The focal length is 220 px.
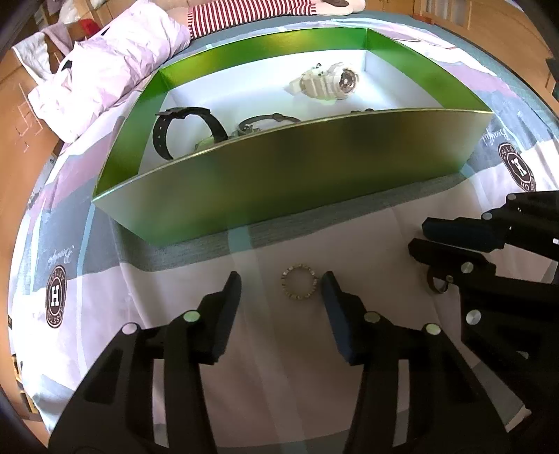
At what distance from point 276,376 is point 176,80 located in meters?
0.307

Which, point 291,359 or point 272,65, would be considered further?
point 272,65

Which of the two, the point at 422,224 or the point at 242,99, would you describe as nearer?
the point at 422,224

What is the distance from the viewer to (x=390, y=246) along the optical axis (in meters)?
0.125

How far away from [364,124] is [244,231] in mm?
100

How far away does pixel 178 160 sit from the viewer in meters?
0.084

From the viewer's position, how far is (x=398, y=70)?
0.551 ft

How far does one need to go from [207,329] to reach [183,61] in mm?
269

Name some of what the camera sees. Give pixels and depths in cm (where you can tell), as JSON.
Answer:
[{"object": "crumpled pale duvet", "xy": [105, 70]}, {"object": "small silver beaded ring bracelet", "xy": [299, 282]}, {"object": "white watch", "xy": [328, 82], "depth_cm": 18.0}, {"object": "green box", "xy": [280, 175], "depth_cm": 10.8}, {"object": "grey-green watch", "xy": [266, 122], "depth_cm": 19.7}, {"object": "black watch", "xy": [185, 129], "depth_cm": 21.4}]

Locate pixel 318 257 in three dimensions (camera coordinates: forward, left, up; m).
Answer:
(0.129, -0.024, -0.021)

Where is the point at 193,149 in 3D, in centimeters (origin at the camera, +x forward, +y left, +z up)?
(19.3, 8.5, 7.3)

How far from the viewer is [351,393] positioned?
0.088 meters

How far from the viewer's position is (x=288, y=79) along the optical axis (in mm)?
232

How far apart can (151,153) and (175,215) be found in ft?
0.295

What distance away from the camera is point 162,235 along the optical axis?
0.439ft

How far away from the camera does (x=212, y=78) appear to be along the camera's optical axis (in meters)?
0.212

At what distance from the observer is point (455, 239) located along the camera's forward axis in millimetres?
101

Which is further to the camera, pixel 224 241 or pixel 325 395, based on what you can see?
pixel 224 241
